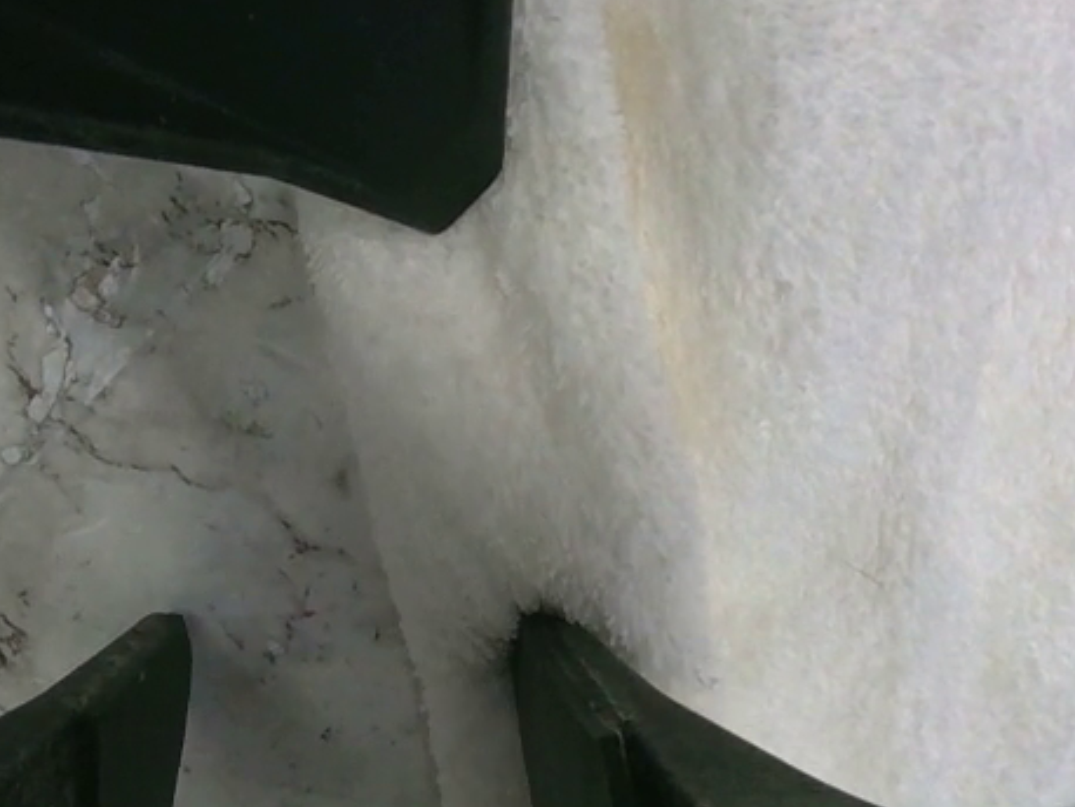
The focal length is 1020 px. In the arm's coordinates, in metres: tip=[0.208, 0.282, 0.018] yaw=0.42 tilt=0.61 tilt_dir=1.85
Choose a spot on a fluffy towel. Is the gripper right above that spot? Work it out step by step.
Fluffy towel: at (867, 383)
Spot straight below the gripper: (351, 612)
Error right in the picture: about 0.072 m
Error up in the picture: about 0.036 m
Picture right, in the arm's axes = (cos(yaw), sin(yaw)) = (cos(0.42), sin(0.42)) = (0.913, 0.408)
Picture up, in the arm's axes = (-sin(yaw), cos(yaw)) = (-0.408, 0.913)
Move = error right * picture right + error up * picture up = 0.072 * (0.913, 0.408) + 0.036 * (-0.408, 0.913) = (0.051, 0.062) m
Target = tip + move = (0.208, 0.282) + (0.051, 0.062) = (0.259, 0.344) m
Length of the move = sqrt(0.051^2 + 0.062^2) = 0.080 m
Lined up (within 0.02 m)? 0.080 >= 0.02, so no
